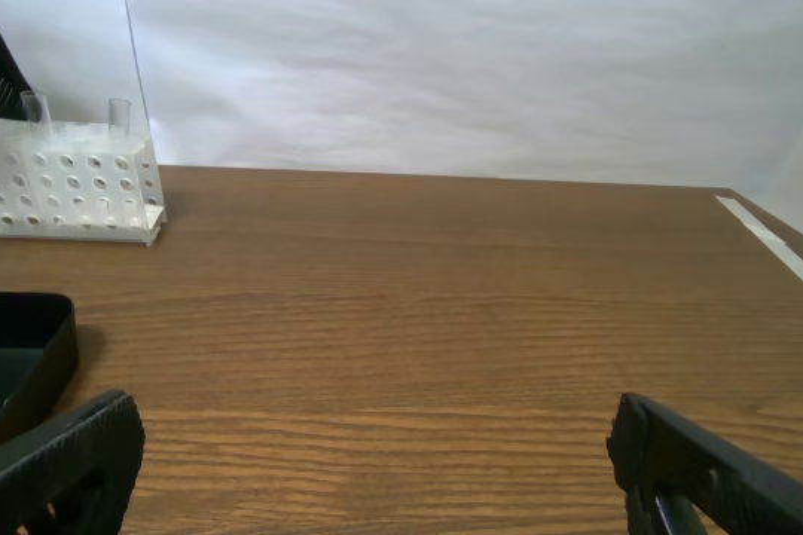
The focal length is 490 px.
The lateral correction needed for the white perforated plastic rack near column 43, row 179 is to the left.
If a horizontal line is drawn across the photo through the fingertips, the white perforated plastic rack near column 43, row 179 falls above it.
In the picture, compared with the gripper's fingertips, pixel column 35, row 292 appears higher.
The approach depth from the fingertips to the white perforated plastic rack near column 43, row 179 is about 297 mm.
